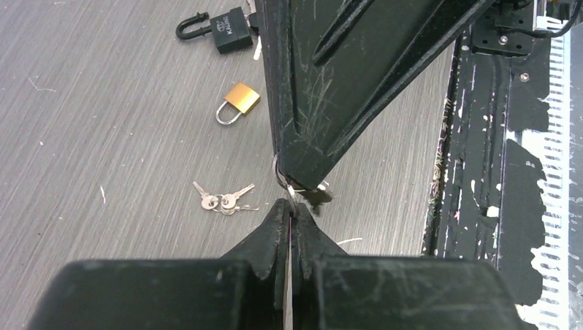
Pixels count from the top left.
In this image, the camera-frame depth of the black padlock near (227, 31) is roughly 419 millimetres.
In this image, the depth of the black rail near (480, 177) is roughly 350 millimetres.
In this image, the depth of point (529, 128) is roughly 361 millimetres.
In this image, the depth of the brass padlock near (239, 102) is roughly 396 millimetres.
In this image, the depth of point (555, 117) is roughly 364 millimetres.
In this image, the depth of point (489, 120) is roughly 372 millimetres.
